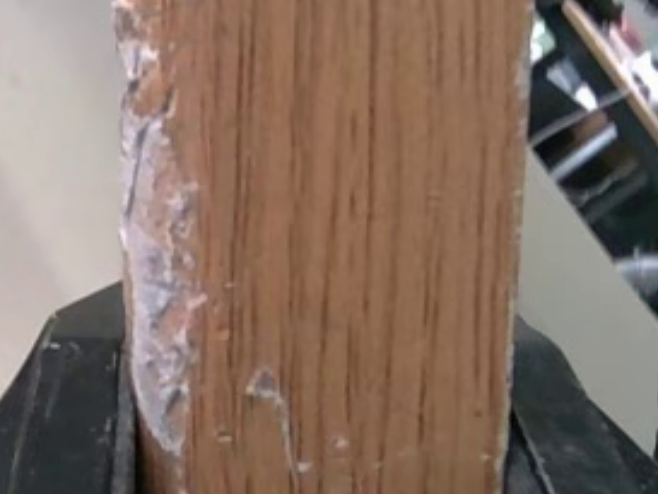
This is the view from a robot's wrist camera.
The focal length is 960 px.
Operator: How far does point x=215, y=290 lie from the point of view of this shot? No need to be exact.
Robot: Depth: 63 millimeters.
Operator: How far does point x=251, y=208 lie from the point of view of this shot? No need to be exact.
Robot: Depth: 63 millimeters.
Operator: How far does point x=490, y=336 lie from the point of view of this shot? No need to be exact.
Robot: Depth: 65 millimeters.
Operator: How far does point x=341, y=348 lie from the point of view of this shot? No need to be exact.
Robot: Depth: 63 millimeters.
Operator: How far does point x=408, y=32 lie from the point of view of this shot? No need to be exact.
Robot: Depth: 64 millimeters.
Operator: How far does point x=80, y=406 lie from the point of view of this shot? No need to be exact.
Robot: Depth: 68 millimeters.
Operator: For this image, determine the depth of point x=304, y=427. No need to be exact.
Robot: About 63 millimeters.
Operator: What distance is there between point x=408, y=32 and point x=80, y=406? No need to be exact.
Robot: It comes to 35 millimeters.
